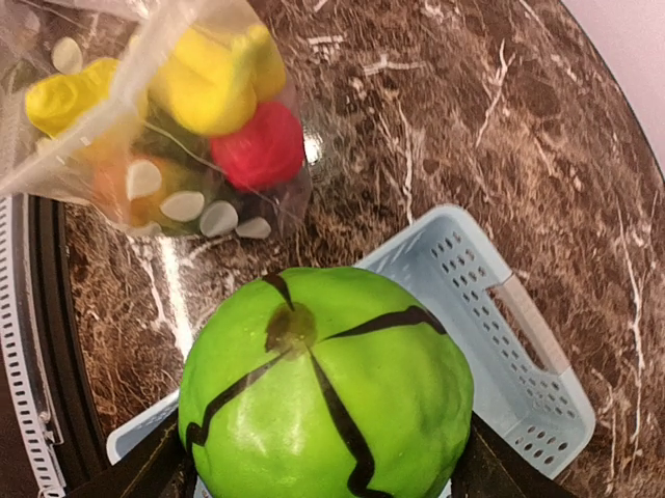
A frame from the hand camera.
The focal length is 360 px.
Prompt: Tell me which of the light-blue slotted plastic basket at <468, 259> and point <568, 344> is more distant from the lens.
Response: point <568, 344>

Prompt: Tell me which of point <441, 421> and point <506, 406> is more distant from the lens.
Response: point <506, 406>

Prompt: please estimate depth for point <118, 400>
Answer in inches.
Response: 10.7

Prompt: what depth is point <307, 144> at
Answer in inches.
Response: 12.4

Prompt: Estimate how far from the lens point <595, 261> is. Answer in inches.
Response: 11.5

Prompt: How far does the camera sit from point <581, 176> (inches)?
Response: 12.1

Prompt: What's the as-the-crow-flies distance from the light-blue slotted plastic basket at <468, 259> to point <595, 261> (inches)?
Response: 7.5

